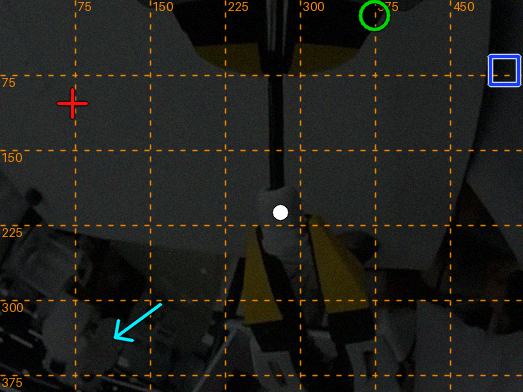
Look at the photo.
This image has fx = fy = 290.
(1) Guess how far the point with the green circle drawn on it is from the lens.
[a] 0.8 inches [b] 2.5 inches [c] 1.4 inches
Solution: b
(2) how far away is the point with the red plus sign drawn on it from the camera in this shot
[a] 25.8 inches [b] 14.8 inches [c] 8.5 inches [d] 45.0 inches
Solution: b
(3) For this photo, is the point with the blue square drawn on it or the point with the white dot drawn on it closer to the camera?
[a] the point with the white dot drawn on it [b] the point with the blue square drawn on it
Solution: a
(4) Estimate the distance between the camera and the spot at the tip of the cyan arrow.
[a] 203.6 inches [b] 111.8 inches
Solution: b
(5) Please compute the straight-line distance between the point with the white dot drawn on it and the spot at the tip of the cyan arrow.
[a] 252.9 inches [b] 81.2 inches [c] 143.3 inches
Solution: c
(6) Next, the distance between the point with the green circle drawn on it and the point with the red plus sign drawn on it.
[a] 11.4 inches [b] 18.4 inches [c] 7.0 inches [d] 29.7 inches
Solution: b
